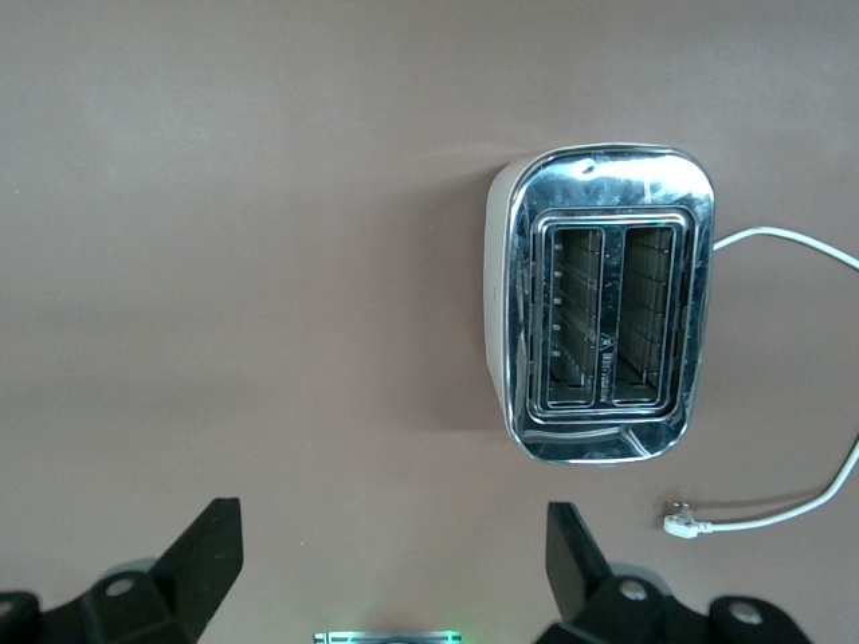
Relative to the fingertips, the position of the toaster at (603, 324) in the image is higher.
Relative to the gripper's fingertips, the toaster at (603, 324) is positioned 142 millimeters to the right, 33 millimeters up and 234 millimeters forward.
